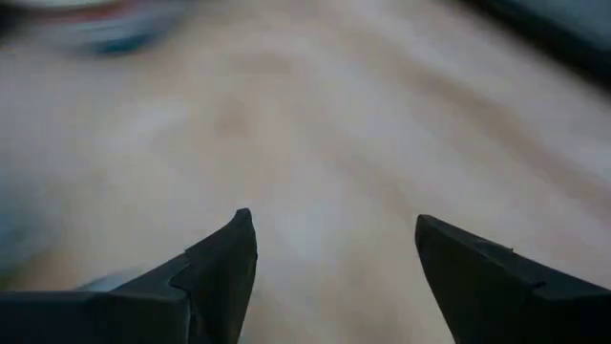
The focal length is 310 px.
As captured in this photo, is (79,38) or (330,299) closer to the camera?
(330,299)

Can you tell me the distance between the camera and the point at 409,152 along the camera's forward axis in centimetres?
20.1

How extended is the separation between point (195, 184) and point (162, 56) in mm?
108

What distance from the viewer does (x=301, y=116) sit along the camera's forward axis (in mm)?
209

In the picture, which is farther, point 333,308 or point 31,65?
point 31,65

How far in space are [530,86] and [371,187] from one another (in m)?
0.149

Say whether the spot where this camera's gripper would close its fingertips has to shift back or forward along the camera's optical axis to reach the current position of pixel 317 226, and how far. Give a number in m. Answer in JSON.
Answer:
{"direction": "forward", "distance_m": 0.068}

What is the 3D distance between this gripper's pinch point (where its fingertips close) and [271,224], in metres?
0.076

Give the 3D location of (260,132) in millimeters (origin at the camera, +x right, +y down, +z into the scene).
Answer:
(-33, -27, 203)

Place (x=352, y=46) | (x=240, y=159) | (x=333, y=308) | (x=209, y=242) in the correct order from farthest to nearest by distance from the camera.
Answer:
(x=352, y=46) → (x=240, y=159) → (x=333, y=308) → (x=209, y=242)

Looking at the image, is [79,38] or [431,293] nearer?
[431,293]

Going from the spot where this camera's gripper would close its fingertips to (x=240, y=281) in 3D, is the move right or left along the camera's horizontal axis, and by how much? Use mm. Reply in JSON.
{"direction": "left", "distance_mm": 30}

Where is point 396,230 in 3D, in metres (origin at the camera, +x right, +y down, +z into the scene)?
(0.049, 0.032, 0.178)

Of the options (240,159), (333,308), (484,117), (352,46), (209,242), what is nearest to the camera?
(209,242)

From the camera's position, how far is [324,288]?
16.4 centimetres

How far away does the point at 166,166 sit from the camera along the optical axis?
0.623 ft

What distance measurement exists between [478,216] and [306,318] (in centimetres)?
11.5

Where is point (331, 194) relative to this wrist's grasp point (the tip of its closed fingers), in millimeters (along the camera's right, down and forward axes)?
(2, -6, 77)

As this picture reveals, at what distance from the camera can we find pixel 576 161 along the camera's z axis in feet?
0.662

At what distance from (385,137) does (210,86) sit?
12.5 cm

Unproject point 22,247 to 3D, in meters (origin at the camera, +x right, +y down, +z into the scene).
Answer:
(-0.154, 0.039, 0.166)

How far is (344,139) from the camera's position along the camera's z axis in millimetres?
203

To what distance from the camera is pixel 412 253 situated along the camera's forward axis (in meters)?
0.173

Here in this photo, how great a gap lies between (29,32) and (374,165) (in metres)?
0.271

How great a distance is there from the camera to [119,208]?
0.177m

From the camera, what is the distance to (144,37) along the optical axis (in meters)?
0.218

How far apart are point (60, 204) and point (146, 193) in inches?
1.88
